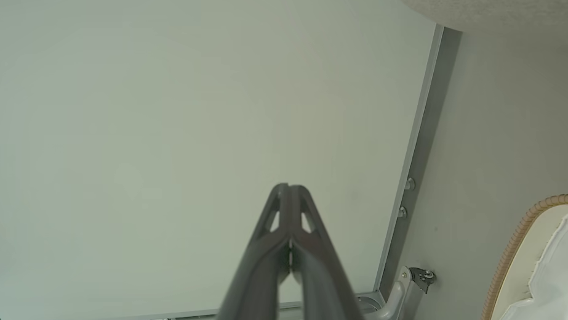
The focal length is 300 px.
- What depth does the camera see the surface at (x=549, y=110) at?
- About 49.7cm
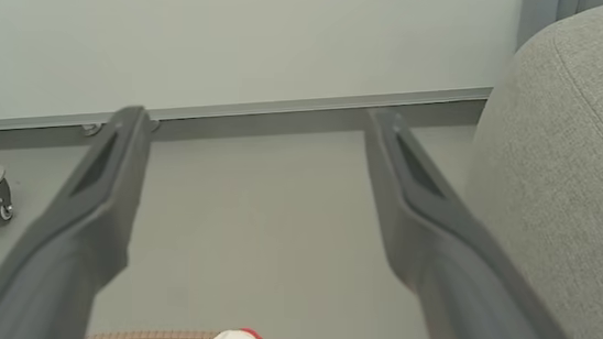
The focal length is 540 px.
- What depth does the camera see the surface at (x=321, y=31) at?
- About 72.5cm
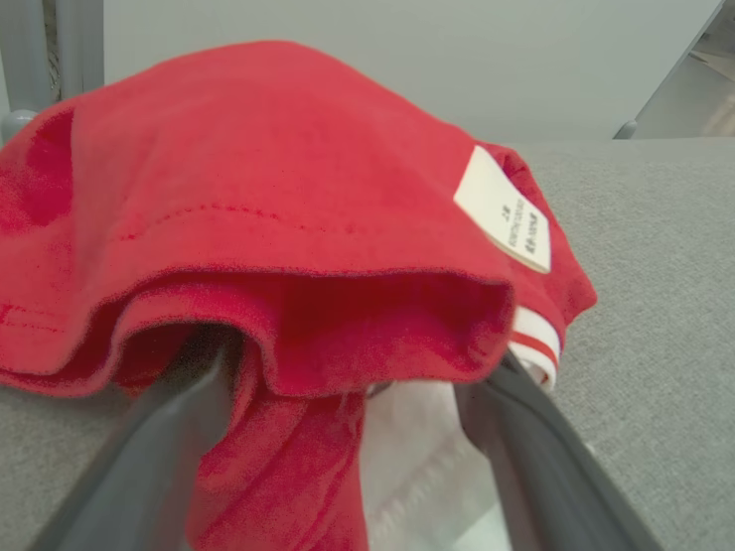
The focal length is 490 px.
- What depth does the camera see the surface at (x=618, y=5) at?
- About 70.6cm
